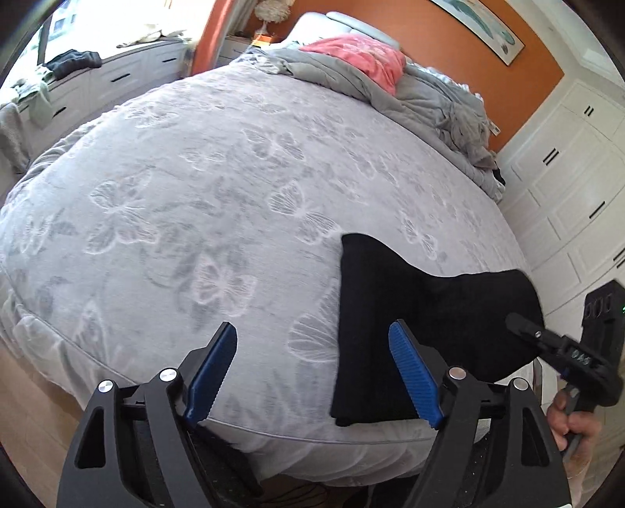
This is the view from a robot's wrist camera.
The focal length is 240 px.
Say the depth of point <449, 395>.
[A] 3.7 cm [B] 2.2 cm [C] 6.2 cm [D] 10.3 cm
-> C
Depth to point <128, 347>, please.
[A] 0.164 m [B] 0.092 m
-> A
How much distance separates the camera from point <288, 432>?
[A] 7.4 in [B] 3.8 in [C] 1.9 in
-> A
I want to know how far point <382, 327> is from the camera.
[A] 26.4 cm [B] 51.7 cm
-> A
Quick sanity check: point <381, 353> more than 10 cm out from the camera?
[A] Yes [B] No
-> A
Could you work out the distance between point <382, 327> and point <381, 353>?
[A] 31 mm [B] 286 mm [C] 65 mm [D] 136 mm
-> A
